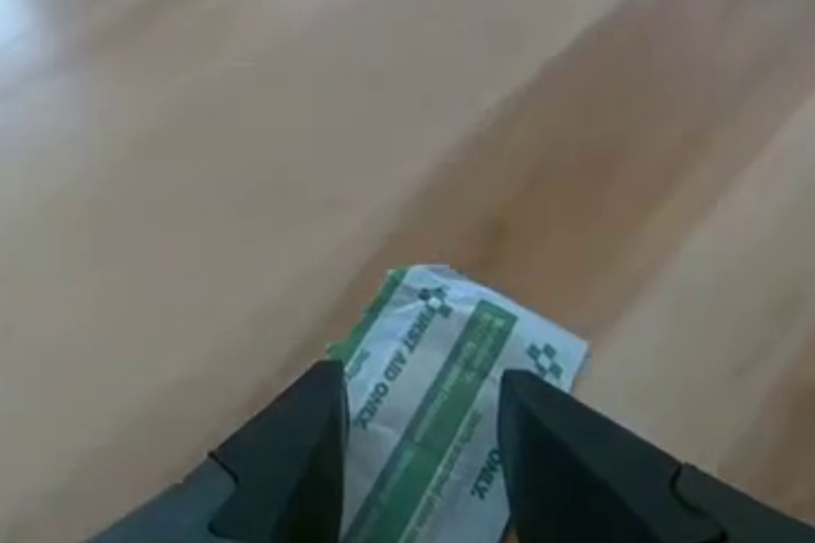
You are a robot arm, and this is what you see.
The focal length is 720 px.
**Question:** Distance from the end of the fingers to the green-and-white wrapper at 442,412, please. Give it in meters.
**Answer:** 0.003

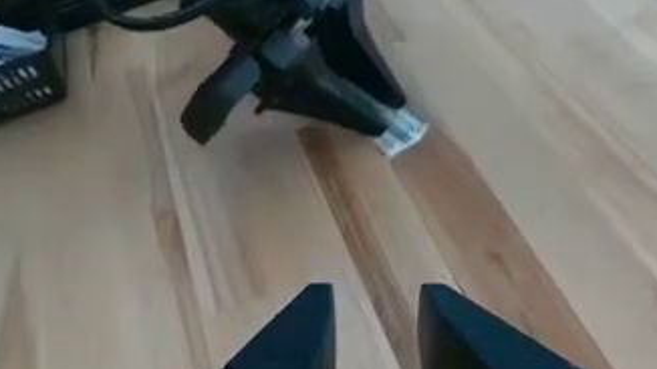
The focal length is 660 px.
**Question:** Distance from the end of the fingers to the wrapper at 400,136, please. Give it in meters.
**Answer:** 0.310

